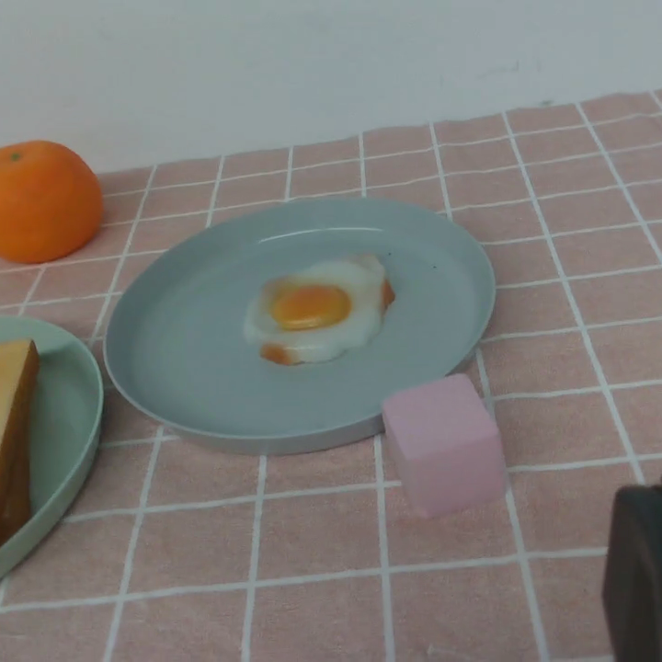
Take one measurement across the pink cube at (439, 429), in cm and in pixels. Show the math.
Physical size ≈ 4.7 cm
Edges: (424, 384), (466, 508)
Size in pixels = sqrt((466 - 424)^2 + (508 - 384)^2) = 131 px
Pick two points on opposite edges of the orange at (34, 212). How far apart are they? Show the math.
Physical size ≈ 6.7 cm
Edges: (21, 143), (44, 261)
Size in pixels = sqrt((44 - 21)^2 + (261 - 143)^2) = 120 px
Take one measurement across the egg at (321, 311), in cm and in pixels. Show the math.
Physical size ≈ 7.5 cm
Edges: (247, 340), (390, 286)
Size in pixels = sqrt((390 - 247)^2 + (340 - 286)^2) = 153 px
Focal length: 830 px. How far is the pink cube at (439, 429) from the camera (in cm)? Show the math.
Distance from the camera = focal length * physical size / size in pixels = 830 * 4.7 / 131 = 29.8 cm
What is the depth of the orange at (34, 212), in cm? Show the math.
Distance from the camera = focal length * physical size / size in pixels = 830 * 6.7 / 120 = 46.3 cm
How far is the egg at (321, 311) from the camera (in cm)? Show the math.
Distance from the camera = focal length * physical size / size in pixels = 830 * 7.5 / 153 = 40.7 cm
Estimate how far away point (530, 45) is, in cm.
52.8
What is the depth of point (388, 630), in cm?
27.3
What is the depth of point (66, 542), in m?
0.325
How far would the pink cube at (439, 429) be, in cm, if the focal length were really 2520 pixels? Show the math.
Distance from the camera = focal length * physical size / size in pixels = 2520 * 4.7 / 131 = 90.4 cm
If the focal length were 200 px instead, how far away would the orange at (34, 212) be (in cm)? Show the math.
Distance from the camera = focal length * physical size / size in pixels = 200 * 6.7 / 120 = 11.2 cm
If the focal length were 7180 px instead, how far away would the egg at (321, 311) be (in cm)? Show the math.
Distance from the camera = focal length * physical size / size in pixels = 7180 * 7.5 / 153 = 352.0 cm
